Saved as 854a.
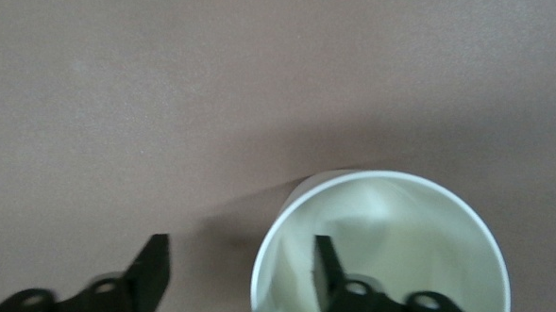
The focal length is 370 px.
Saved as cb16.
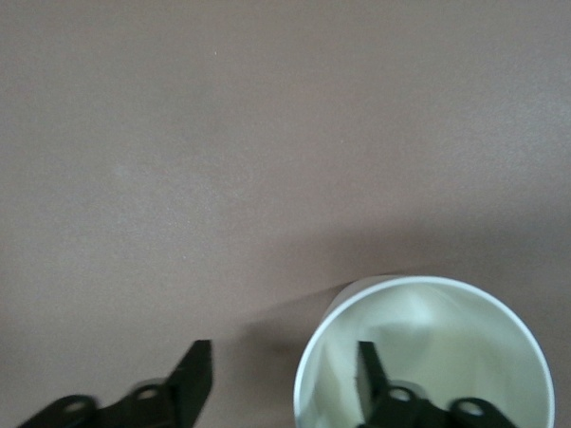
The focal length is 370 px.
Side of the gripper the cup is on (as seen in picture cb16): right
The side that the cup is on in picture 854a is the right.
